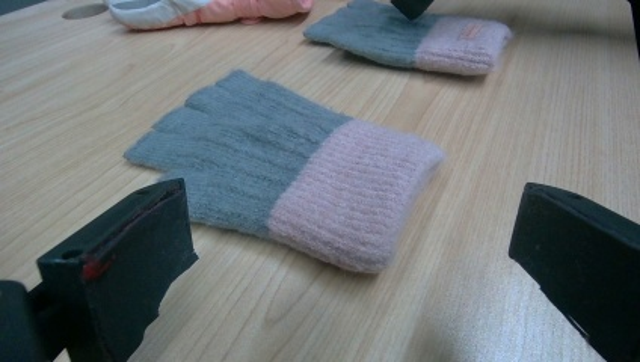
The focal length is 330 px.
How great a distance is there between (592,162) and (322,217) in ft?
0.48

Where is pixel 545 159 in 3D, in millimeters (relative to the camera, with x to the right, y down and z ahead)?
(119, -12, 172)

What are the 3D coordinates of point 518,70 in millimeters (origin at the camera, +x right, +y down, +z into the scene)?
(144, -81, 236)

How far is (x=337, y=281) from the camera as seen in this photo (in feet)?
0.42

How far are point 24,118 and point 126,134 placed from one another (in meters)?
0.08

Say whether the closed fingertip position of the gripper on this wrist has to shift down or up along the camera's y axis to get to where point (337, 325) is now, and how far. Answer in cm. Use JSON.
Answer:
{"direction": "down", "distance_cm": 4.4}

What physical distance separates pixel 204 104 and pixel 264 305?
13.2cm

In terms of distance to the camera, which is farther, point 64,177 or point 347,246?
point 64,177

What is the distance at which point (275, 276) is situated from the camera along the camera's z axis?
0.434 ft

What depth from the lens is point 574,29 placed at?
278 mm

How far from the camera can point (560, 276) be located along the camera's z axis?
7.5cm

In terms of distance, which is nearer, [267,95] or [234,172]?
[234,172]

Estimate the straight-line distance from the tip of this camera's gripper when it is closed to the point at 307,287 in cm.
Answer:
4.0

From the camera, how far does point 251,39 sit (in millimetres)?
292

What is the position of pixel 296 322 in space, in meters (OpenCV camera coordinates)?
(-0.009, 0.051, 0.119)

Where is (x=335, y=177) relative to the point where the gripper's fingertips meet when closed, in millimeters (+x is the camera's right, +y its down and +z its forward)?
(-3, -9, 33)

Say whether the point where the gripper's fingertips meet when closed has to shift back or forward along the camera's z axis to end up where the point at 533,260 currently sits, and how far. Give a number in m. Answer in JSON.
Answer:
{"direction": "back", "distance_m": 0.031}

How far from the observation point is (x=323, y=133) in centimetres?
17.0

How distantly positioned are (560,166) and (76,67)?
1.171 ft

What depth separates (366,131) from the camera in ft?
0.55

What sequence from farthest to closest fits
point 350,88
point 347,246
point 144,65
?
point 144,65 > point 350,88 > point 347,246

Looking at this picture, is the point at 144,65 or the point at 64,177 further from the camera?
the point at 144,65

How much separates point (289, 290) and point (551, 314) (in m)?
0.10

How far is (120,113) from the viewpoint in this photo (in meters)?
0.22

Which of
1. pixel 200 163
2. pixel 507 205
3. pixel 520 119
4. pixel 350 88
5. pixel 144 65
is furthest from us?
pixel 144 65

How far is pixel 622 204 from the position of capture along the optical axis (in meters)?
0.15

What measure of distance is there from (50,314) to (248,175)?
11.0 cm
